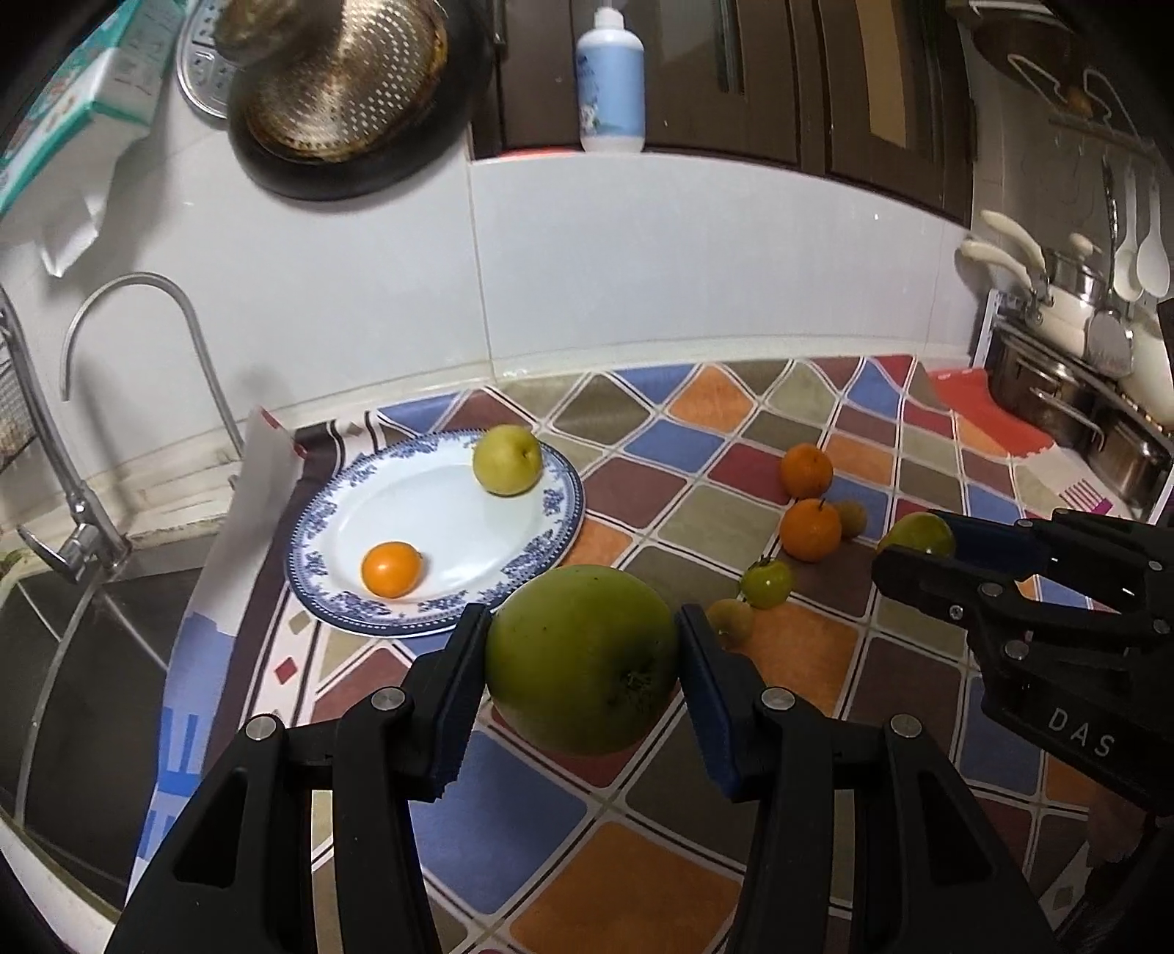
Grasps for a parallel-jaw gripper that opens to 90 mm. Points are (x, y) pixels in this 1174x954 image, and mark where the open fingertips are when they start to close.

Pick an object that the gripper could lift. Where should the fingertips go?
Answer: [[747, 545], [859, 545]]

